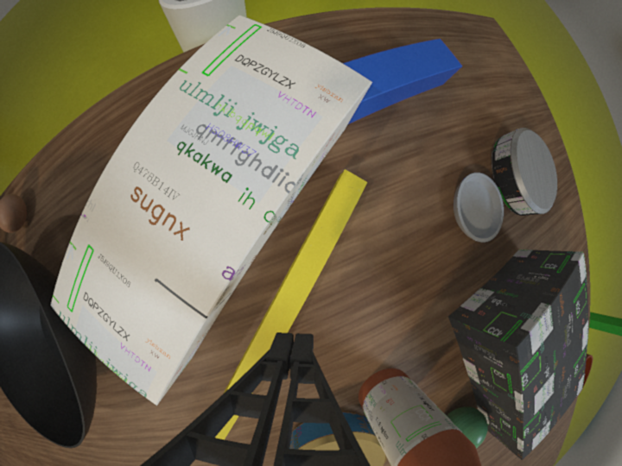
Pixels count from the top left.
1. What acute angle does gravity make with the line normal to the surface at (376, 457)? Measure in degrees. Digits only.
0
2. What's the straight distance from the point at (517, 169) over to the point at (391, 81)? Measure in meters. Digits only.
0.132
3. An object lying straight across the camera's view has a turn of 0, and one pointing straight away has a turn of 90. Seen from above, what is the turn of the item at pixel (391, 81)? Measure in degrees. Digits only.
31
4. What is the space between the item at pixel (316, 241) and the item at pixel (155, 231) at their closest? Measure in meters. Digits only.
0.017
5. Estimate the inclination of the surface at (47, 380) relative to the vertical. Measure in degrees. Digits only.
38
